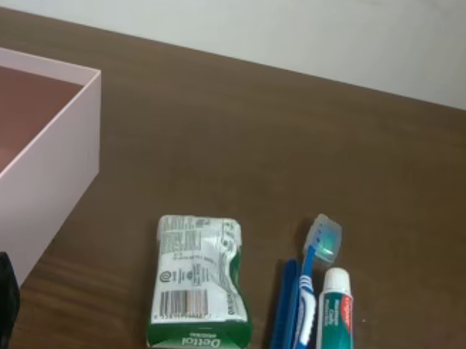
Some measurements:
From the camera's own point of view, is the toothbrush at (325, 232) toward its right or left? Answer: right
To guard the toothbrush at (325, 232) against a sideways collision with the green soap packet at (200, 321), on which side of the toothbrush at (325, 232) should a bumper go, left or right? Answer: left
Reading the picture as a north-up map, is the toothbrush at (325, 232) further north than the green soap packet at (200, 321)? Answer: yes
